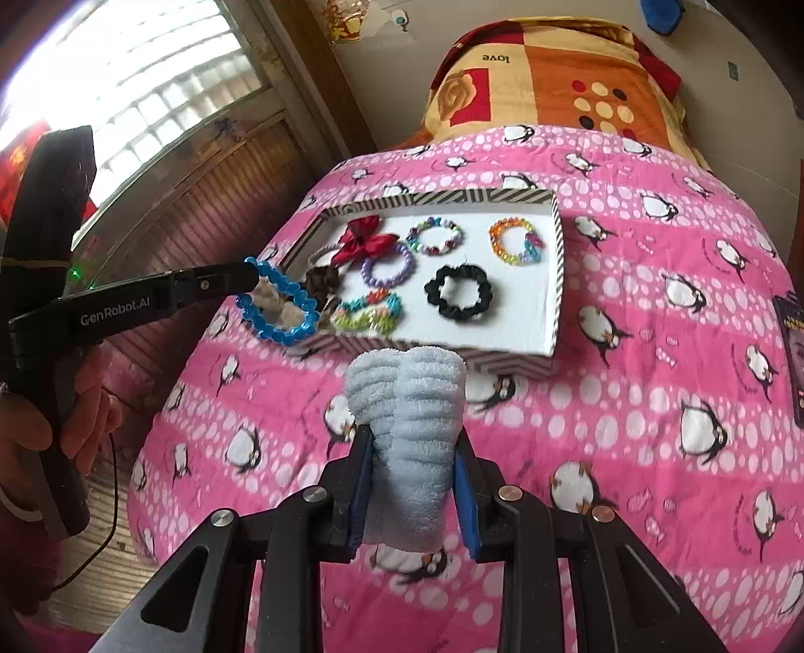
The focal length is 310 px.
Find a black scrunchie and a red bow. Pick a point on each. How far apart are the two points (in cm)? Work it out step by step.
Black scrunchie: pixel (473, 273), depth ≈ 28.1 cm
Red bow: pixel (358, 243), depth ≈ 36.0 cm
Gap across the image ≈ 13.5 cm
Depth gap = 36.0 − 28.1 = 7.9 cm
Total distance = √(gap across the image² + depth gap²) = √(13.5² + 7.9²) = 15.6 cm
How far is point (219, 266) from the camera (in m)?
0.146
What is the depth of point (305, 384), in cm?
29.2
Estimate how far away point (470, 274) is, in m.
0.288
